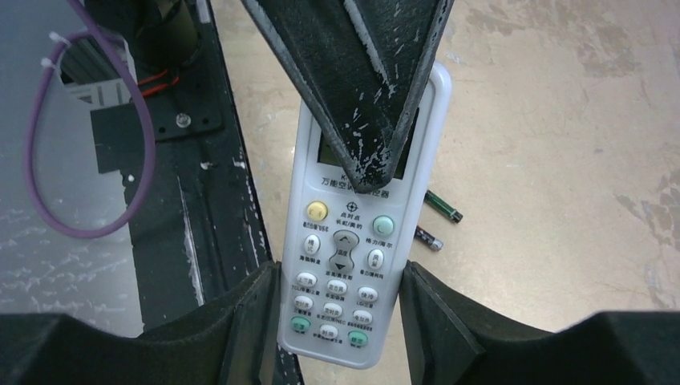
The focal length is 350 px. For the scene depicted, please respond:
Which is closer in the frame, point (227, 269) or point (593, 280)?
point (227, 269)

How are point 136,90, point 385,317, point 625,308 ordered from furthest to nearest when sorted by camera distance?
point 625,308
point 136,90
point 385,317

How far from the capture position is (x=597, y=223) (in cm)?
35.8

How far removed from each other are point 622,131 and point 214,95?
45.0 centimetres

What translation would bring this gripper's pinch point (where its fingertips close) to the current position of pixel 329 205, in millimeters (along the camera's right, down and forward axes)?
(-4, -23, -21)

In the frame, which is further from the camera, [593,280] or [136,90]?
[593,280]

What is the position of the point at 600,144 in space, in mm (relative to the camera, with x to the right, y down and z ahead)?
(284, -59, 386)

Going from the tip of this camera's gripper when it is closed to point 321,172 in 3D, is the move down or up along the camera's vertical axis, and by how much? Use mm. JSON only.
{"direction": "up", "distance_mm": 35}

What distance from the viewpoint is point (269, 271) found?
0.120 metres

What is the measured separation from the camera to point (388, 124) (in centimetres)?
10.6

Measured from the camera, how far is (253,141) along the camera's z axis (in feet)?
1.127

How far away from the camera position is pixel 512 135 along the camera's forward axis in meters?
0.376

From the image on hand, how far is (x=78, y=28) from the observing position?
348 mm

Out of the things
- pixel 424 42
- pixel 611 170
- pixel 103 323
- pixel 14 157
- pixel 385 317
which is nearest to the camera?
pixel 424 42

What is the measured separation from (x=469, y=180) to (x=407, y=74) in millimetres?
279

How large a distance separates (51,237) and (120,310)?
8.9cm

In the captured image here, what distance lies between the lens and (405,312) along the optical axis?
12.1 centimetres

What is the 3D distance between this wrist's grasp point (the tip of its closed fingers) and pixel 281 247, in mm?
180

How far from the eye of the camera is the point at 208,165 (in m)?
0.327

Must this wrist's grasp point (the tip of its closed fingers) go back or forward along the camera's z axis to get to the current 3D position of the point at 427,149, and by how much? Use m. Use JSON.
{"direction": "back", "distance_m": 0.032}

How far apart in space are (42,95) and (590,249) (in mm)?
555

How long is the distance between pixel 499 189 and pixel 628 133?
181 millimetres

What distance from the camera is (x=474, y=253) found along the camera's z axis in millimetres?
335

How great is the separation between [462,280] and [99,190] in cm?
34.0

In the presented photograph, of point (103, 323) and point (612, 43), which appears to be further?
point (612, 43)

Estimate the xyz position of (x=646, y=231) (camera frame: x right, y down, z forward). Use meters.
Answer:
(0.316, 0.036, 0.362)

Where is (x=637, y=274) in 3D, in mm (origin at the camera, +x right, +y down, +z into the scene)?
(295, 78, 347)
